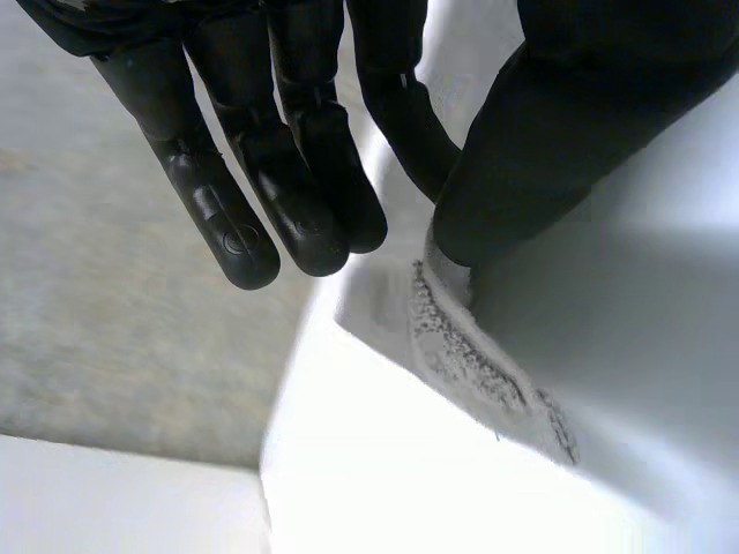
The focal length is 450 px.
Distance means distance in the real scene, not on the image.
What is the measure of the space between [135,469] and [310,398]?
0.822 feet

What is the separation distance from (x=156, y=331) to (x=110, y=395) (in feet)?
0.332

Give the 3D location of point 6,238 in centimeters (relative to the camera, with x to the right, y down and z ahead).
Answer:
(-43.1, -5.0, 53.2)

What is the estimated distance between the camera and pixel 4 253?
0.533 metres

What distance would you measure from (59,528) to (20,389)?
199mm

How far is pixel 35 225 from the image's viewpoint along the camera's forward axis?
54.0 cm

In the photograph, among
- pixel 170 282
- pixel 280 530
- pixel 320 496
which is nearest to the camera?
pixel 320 496

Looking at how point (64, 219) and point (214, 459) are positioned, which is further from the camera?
point (214, 459)

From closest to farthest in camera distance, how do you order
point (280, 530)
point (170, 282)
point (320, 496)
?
point (320, 496), point (280, 530), point (170, 282)

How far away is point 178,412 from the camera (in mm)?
626

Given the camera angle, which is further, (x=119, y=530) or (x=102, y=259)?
(x=102, y=259)

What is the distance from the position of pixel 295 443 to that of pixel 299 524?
9.8 centimetres

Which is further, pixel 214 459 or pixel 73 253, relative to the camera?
pixel 214 459

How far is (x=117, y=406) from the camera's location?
0.598 metres

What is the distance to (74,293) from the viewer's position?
1.850 ft

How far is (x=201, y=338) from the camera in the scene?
0.624 metres

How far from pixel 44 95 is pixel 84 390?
365 mm

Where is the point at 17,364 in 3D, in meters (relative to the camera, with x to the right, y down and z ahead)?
(-0.434, 0.103, 0.552)

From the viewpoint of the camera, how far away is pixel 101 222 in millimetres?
564

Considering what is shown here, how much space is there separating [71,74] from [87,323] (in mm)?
303

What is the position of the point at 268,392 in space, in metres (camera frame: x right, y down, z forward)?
(-0.151, 0.165, 0.667)

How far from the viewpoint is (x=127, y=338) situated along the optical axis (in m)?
0.591

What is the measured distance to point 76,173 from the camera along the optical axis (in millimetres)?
548
